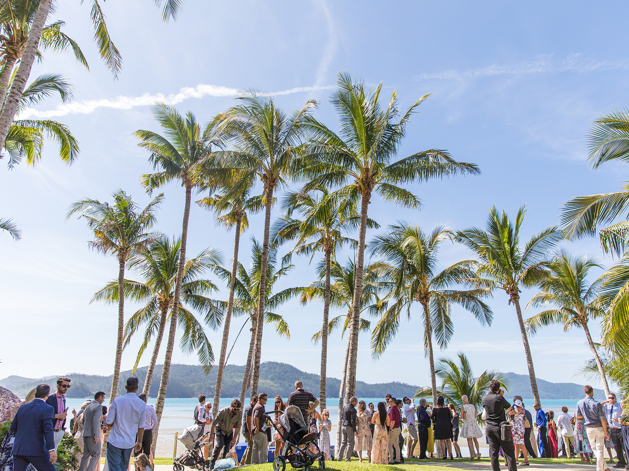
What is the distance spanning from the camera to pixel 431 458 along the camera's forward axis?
13.3 m

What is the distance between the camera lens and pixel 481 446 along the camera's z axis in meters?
26.1

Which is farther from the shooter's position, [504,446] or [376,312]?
[376,312]

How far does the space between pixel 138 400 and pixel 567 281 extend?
66.5 ft

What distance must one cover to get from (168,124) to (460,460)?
56.0 ft

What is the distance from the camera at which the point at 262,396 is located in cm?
959

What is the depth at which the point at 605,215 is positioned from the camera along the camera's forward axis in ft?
33.3

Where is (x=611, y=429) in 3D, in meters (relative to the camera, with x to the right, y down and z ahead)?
(7.72, 5.04, 10.79)

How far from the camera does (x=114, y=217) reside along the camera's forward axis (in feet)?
63.9

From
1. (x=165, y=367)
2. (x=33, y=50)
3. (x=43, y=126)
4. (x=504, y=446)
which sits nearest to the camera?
(x=504, y=446)

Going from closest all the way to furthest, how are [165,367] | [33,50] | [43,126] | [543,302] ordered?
[33,50], [43,126], [165,367], [543,302]

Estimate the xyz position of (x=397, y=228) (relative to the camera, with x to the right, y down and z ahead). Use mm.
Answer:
(4160, -372, 21036)

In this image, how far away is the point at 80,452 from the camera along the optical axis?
8536 millimetres

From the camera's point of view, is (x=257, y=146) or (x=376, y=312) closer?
(x=257, y=146)

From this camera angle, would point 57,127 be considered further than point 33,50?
Yes

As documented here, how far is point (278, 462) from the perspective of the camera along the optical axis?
7.98 metres

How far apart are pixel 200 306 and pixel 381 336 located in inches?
383

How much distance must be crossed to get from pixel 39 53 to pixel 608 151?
15.5 meters

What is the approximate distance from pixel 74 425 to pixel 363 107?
12.5 m

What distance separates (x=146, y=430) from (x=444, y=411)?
8.50 metres

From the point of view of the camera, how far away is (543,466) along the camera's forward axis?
37.2 ft

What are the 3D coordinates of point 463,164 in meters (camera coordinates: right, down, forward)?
(5.43, -2.61, 15.22)

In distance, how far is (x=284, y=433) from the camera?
7840mm
